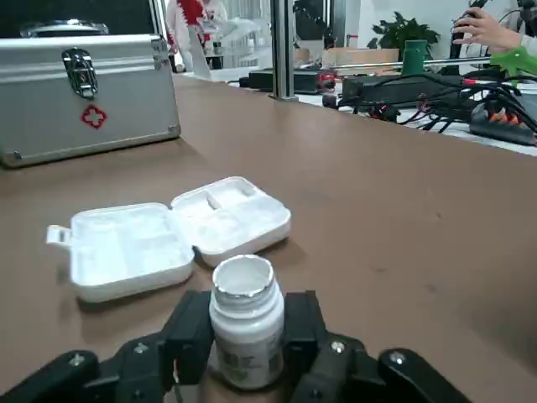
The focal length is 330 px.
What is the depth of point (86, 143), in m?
0.473
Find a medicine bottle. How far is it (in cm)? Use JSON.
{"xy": [245, 328], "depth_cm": 12.2}
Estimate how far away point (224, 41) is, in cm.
141.6
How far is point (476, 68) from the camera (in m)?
1.062
